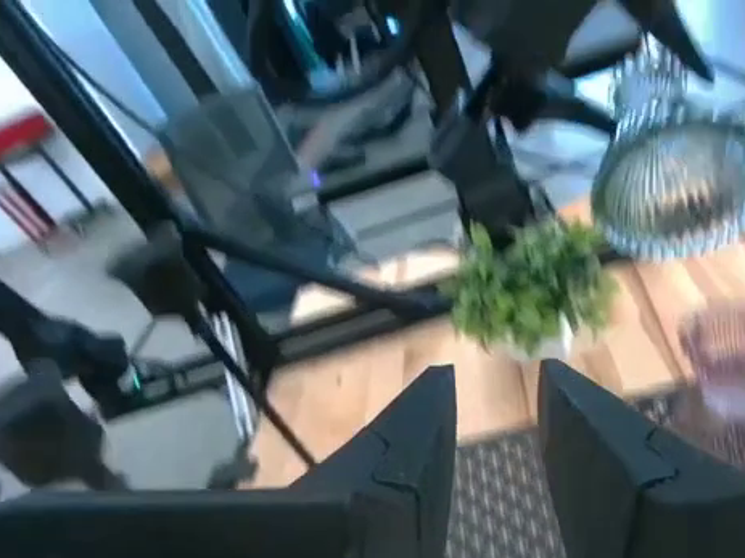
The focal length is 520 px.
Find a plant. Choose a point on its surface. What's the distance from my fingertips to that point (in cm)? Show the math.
Where the fingertips would meet: pixel (501, 381), depth ~ 10.9 cm
Plant: pixel (531, 283), depth ~ 46.6 cm
Ahead = object depth - fingertip depth = 46.6 - 10.9 = 35.7 cm
Right of the fingertips ~ 6.1 cm
Down from the fingertips ~ -2.7 cm
Total distance = sqrt(ahead**2 + right**2 + down**2) = sqrt(35.7**2 + 6.1**2 + (-2.7)**2) = 36.3 cm
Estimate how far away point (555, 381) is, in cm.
9.4
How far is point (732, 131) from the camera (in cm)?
21.4
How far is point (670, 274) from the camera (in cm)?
58.6
